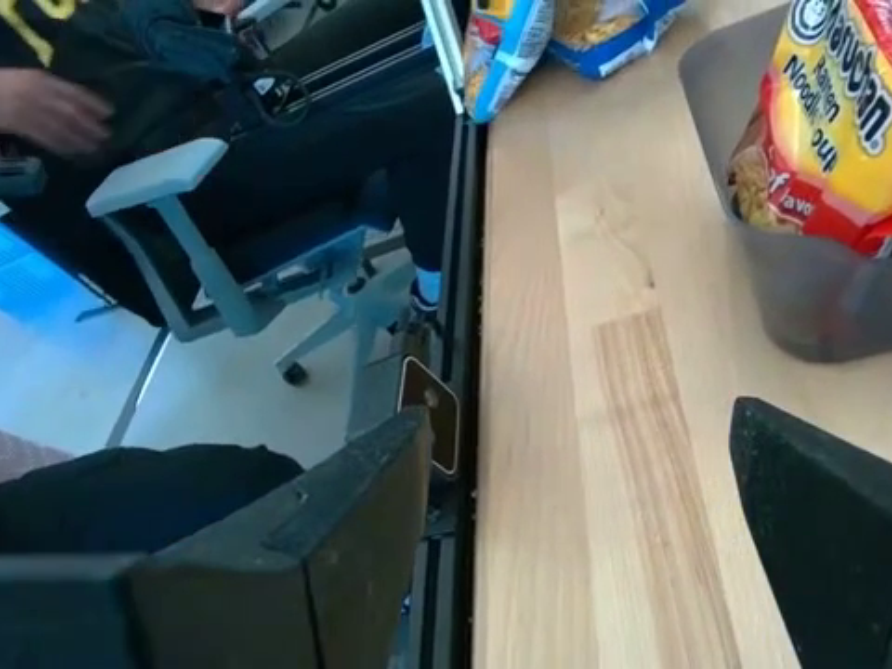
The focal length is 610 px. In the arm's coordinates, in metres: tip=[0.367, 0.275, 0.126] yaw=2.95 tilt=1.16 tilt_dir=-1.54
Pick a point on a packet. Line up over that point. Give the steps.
Packet: at (608, 30)
Where the gripper would land: (723, 629)
Offset right in the image ≈ 0.013 m (measured parallel to the ground, though from here the point appears left of the landing spot)
Offset up in the image ≈ 0.376 m
Image right, in the arm's axes = (cos(yaw), sin(yaw)) = (cos(2.95), sin(2.95)) = (-0.982, 0.190)
Image up, in the arm's axes = (-sin(yaw), cos(yaw)) = (-0.190, -0.982)
Move = offset right * image right + offset up * image up = 0.013 * (-0.982, 0.190) + 0.376 * (-0.190, -0.982) = (-0.084, -0.367) m
New position = tip + move = (0.367, 0.275) + (-0.084, -0.367) = (0.283, -0.092) m
Length of the move = sqrt((-0.084)^2 + (-0.367)^2) = 0.376 m
Lined up to begin with (within 0.02 m)? 0.376 >= 0.02, so no
